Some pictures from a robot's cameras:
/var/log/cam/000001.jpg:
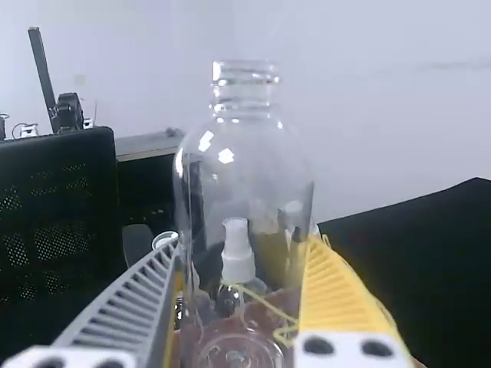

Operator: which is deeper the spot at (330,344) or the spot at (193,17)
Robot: the spot at (193,17)
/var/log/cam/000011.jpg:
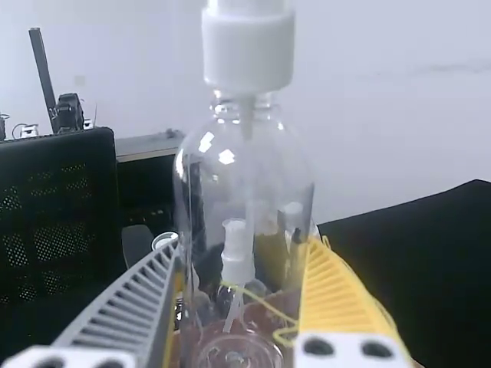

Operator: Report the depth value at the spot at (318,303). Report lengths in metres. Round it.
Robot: 0.09 metres
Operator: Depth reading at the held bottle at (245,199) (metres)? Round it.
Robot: 0.10 metres
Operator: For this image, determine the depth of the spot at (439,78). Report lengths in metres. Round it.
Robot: 0.71 metres
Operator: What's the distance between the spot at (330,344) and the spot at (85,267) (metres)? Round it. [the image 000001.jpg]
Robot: 0.48 metres
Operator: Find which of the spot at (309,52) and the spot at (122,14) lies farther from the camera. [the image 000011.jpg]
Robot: the spot at (122,14)
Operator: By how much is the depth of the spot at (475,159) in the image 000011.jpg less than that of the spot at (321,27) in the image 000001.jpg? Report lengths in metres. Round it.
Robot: 0.19 metres
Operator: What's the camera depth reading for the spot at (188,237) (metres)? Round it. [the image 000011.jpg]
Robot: 0.11 metres
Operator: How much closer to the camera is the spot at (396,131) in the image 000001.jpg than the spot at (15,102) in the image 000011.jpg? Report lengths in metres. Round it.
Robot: 0.68 metres
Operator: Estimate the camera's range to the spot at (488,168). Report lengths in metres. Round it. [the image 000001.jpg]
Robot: 0.68 metres
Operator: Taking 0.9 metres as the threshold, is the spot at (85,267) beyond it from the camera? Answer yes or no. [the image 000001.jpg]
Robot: no
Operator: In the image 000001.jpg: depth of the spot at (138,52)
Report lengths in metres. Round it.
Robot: 1.44 metres
